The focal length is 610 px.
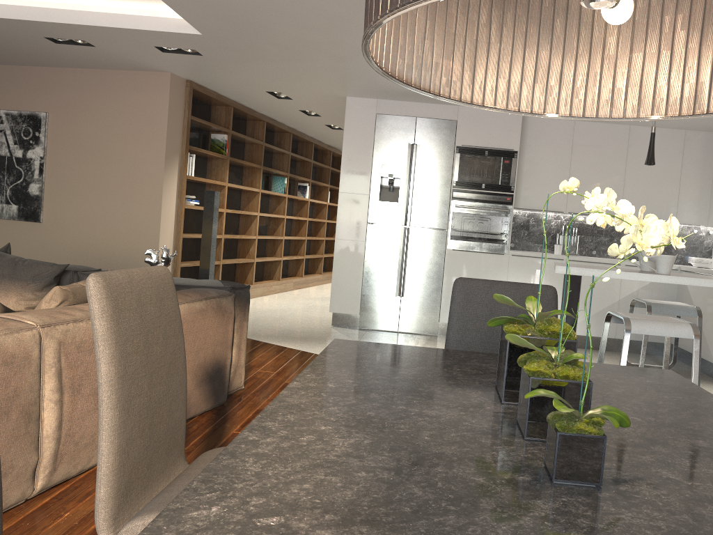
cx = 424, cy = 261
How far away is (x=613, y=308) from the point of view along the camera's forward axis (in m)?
6.63

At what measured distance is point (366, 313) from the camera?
6.72m

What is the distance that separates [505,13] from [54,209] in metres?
6.95

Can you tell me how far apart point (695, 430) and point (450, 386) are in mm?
525

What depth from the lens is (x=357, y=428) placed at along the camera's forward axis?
1.07 meters

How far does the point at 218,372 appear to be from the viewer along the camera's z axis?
3.40m

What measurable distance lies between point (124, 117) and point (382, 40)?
6.20 m

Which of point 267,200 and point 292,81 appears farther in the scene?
point 267,200

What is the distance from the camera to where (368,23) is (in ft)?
3.12

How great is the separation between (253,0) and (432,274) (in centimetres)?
350

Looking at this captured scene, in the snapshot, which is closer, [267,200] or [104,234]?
[104,234]

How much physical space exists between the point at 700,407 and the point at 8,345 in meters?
2.14

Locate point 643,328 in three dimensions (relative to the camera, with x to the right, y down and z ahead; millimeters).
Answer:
(1010, 308, 2815)

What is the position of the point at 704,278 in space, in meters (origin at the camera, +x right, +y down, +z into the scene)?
(1.52, 0.09, 3.32)

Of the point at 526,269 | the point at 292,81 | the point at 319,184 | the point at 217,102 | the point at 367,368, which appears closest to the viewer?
the point at 367,368

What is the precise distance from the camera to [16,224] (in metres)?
6.60

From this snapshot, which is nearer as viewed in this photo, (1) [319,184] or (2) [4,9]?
(2) [4,9]

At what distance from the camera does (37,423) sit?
2199 mm

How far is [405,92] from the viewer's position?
244 inches

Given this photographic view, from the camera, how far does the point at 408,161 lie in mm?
6618

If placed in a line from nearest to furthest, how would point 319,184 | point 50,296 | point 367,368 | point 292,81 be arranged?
point 367,368
point 50,296
point 292,81
point 319,184

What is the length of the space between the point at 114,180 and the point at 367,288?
286 centimetres

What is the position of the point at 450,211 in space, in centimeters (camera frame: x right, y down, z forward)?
(29, -54, 664)
